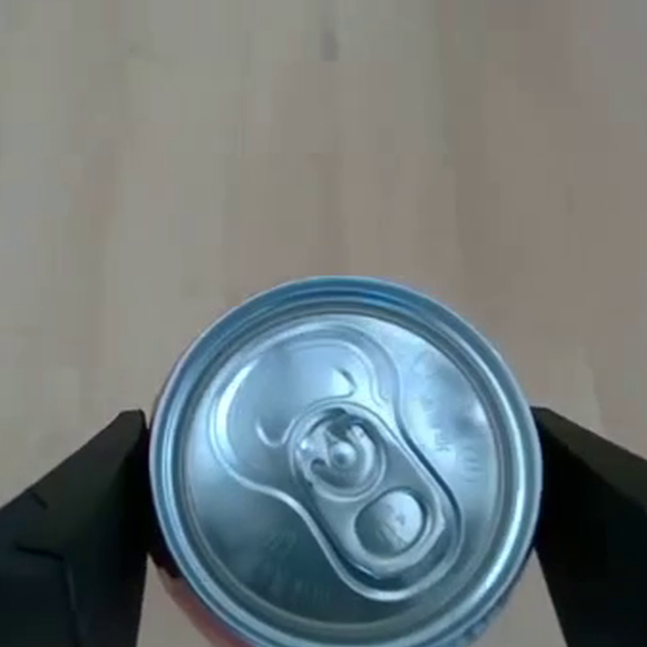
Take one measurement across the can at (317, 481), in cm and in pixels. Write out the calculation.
Actual size: about 5.5 cm
Edges: (152, 481), (540, 481)
Apparent size = 540 - 152 = 388 px
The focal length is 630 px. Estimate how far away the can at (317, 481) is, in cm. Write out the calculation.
Depth = focal length * actual size / apparent size = 630 * 5.5 / 388 = 8.9 cm
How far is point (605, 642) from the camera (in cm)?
8.2
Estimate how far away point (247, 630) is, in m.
0.081
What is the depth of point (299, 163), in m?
0.255
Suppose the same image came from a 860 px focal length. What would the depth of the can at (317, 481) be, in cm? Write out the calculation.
Depth = focal length * actual size / apparent size = 860 * 5.5 / 388 = 12.2 cm
